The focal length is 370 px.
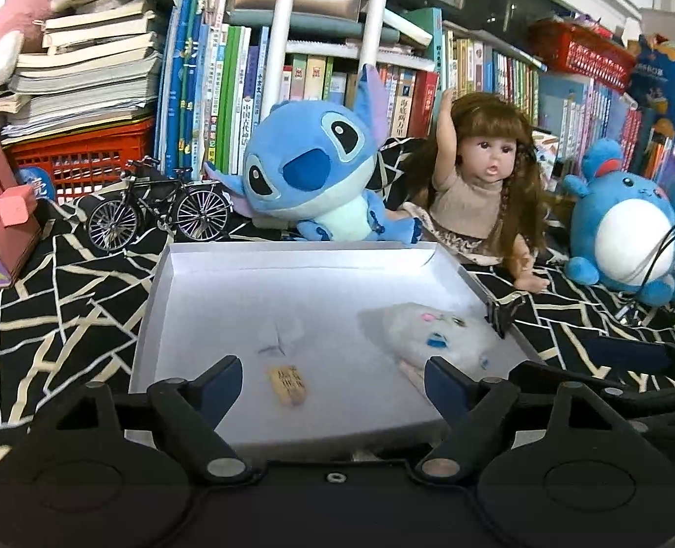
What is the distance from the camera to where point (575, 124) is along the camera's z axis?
0.49m

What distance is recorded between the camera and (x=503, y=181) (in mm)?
414

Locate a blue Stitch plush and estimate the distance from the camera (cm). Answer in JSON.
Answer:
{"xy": [314, 170], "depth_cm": 33.6}

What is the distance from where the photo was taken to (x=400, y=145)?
17.95 inches

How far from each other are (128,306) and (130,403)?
0.831ft

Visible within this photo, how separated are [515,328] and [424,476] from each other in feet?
0.91

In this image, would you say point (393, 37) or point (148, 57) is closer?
point (148, 57)

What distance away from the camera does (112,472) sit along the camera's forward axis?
5.0cm

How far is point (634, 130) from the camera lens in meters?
0.52

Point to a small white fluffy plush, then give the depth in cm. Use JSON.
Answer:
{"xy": [441, 336], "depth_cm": 24.6}

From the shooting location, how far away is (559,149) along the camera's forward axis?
0.51 metres

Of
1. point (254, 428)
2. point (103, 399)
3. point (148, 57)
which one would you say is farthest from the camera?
point (148, 57)

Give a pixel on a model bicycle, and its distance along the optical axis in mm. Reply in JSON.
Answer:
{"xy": [161, 209], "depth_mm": 392}

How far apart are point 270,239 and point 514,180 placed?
0.31 metres

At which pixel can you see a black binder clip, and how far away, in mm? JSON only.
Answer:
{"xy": [502, 312], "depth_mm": 309}

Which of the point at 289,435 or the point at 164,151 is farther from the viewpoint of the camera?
the point at 164,151

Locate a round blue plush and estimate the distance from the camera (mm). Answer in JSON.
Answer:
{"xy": [633, 229], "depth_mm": 391}

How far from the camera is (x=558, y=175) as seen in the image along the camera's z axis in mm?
528

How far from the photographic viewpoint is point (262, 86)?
1.270ft

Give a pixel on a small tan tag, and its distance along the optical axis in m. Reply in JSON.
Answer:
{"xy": [291, 385], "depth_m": 0.243}

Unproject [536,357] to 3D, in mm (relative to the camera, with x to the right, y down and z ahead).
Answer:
(165, 69, 266)

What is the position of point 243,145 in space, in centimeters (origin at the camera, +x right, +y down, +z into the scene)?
(-11.9, -16.4, 43.6)

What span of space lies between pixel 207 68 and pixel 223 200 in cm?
16.2
